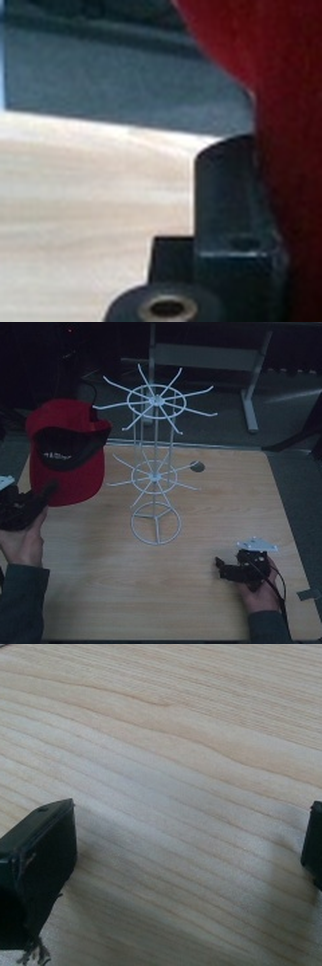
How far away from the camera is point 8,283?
374mm

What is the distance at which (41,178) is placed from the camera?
0.45m

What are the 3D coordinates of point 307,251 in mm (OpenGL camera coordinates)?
(17, -10, -80)

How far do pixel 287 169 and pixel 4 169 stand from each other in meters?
0.38

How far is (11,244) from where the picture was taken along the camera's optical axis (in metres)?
0.40

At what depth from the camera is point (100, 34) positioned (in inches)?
77.60

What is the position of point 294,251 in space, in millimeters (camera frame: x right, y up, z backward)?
(16, -11, -83)

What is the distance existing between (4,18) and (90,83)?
12.53 inches

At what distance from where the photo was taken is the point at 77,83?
1.73m

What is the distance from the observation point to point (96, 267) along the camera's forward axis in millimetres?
404

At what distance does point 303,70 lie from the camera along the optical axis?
0.08 metres

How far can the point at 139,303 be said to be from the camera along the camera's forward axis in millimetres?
76

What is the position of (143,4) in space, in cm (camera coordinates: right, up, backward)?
(-5.3, 48.0, -220.7)

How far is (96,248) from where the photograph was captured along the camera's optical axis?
417mm
